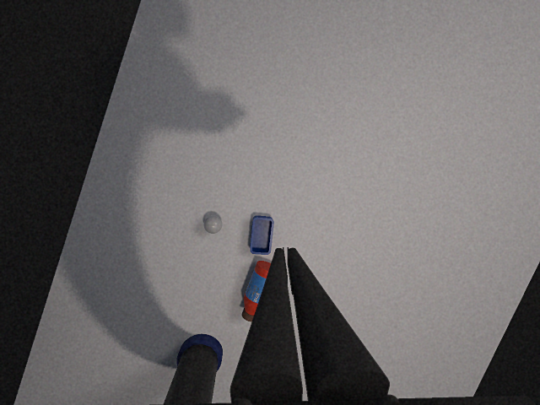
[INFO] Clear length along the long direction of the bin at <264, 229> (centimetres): 6 cm
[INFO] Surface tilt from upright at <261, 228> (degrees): 90°
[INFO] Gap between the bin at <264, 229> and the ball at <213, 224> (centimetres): 6 cm
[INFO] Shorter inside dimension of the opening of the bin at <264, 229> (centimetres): 3 cm
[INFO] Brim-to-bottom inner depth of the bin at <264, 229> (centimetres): 2 cm
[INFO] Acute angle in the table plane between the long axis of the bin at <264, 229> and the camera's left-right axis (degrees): 84°
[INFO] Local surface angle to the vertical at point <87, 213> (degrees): 90°
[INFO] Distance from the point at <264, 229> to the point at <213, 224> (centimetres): 10 cm
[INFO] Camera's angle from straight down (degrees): 8°
